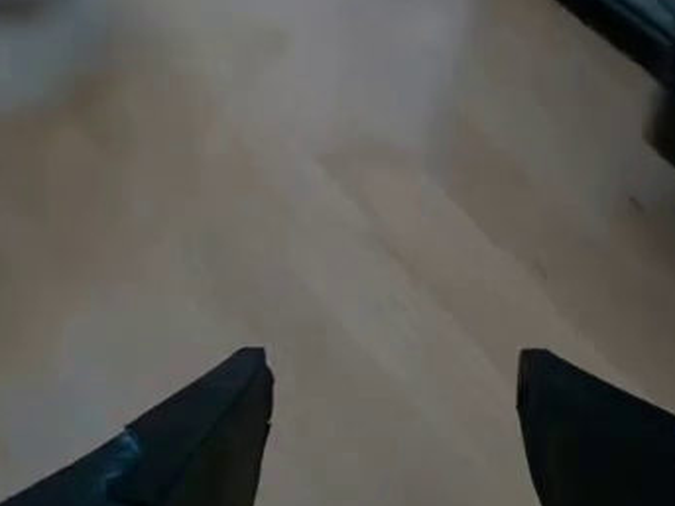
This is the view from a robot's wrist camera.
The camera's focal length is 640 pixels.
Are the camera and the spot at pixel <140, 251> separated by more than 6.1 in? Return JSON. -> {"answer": true}
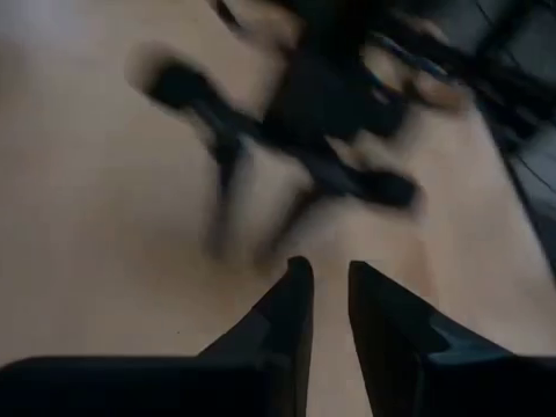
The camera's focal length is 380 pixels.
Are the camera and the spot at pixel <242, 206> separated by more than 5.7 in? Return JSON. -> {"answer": true}
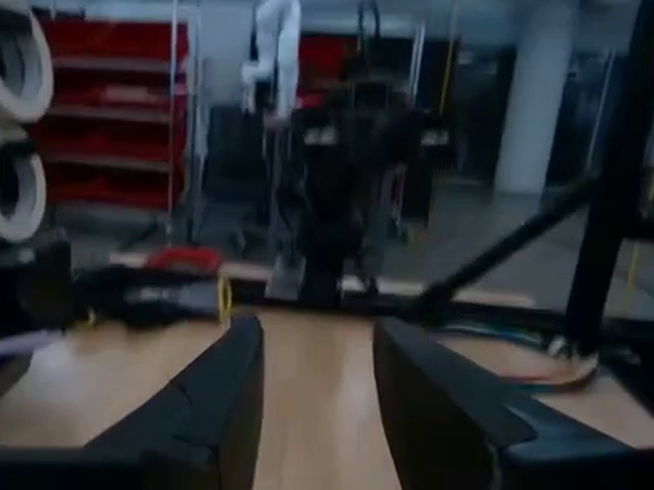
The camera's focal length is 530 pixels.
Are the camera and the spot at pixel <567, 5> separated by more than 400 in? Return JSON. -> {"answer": false}
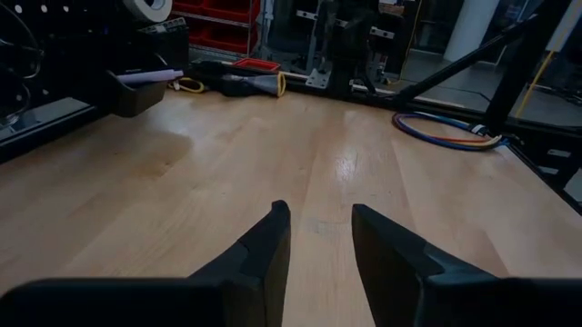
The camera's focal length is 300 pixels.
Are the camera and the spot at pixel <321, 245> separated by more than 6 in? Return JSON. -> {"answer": true}
